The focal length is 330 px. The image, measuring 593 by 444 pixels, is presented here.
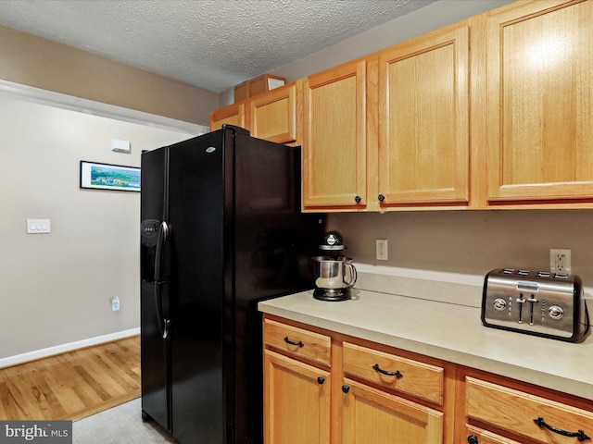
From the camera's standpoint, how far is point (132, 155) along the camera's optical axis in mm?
3744

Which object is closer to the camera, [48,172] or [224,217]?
[224,217]

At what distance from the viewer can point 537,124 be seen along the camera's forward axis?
1.21 meters

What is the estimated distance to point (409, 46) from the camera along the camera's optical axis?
1.50 metres

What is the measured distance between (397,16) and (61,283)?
11.8ft

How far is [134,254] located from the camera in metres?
3.77

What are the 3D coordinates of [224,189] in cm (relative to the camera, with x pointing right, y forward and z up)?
(-34, 158, 16)

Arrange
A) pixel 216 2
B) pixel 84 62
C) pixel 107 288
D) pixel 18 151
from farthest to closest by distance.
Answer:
pixel 107 288 > pixel 18 151 > pixel 84 62 > pixel 216 2

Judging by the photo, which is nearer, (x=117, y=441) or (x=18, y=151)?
(x=117, y=441)

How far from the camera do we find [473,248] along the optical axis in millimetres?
1655

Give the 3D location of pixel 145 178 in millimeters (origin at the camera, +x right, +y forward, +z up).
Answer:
(-941, 2092, 269)

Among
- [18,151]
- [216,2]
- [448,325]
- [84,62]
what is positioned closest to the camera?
[448,325]

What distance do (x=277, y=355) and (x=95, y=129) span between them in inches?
123

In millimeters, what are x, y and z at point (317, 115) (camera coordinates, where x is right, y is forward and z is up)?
(115, 1849, 591)

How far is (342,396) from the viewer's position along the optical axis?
140cm

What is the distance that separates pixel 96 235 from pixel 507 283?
143 inches

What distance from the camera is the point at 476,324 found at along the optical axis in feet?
4.45

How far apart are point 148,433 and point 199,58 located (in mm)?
2485

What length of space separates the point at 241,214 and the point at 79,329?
2782 mm

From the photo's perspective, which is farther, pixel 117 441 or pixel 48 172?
pixel 48 172

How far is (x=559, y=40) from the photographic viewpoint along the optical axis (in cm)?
117

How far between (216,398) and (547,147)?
1.75m

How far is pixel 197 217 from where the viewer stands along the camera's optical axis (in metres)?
1.71
